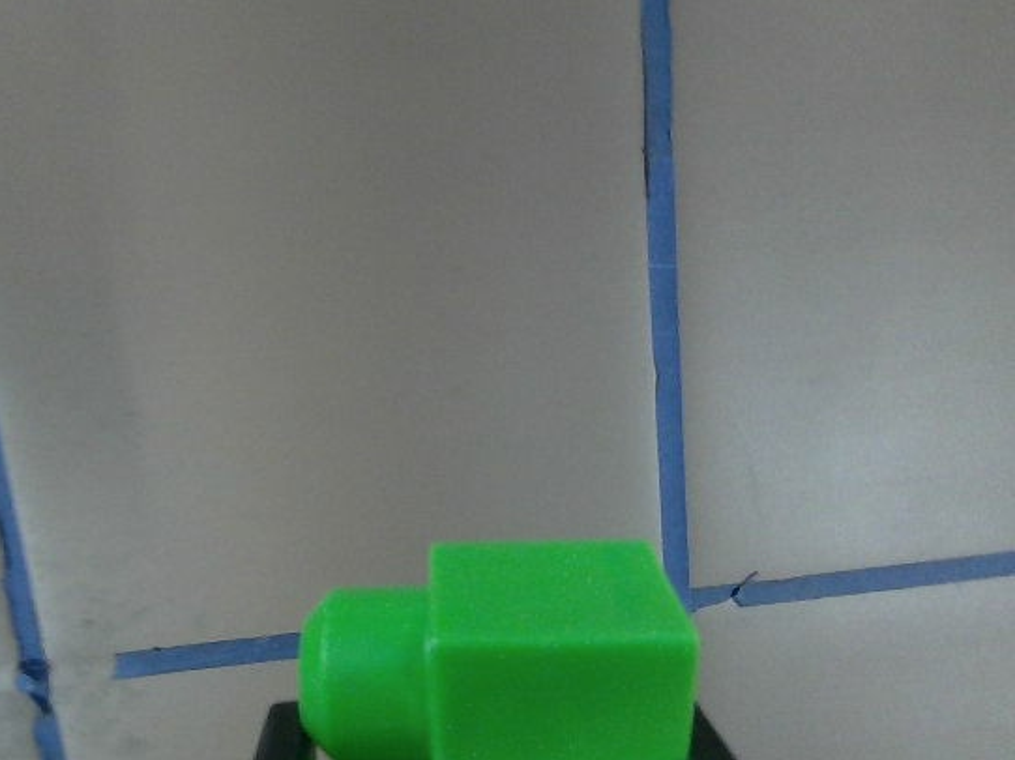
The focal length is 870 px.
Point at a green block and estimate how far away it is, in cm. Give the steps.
Location: (504, 706)
Edge pixels: (302, 713), (691, 713)
Span in pixels = 691 - 302 = 389 px
Real span ≈ 5.9 cm
Distance from the camera = focal length × real span / span in pixels = 870 × 5.9 / 389 = 13.2 cm
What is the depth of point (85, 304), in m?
0.29
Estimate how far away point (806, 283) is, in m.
0.31
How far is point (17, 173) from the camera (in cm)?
27.7
